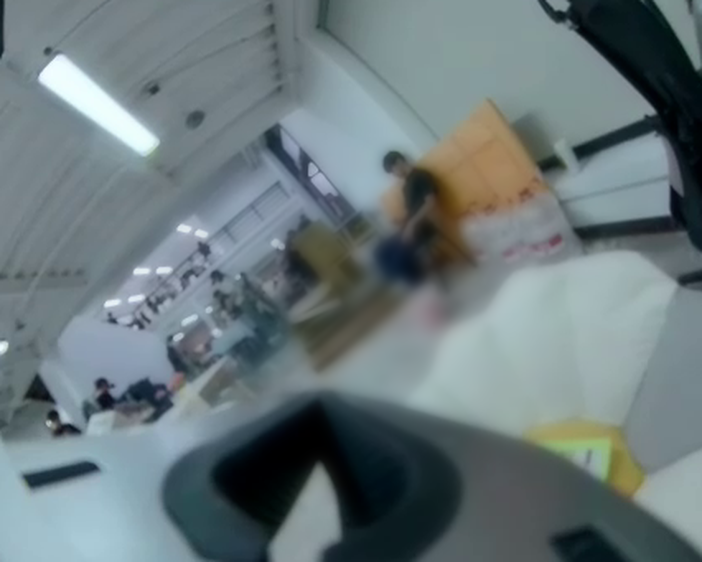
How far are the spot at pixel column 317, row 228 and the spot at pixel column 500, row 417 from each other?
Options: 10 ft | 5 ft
10 ft
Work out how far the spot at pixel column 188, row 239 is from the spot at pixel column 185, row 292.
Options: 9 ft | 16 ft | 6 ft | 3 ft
3 ft
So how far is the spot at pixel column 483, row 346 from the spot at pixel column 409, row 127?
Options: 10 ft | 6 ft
6 ft
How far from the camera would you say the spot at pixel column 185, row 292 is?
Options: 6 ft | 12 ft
12 ft
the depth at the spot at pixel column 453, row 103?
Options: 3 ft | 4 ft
4 ft
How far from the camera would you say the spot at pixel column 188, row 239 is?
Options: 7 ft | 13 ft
13 ft
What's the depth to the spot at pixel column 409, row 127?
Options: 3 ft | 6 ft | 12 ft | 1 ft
6 ft
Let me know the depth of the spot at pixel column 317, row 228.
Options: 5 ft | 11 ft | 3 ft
11 ft
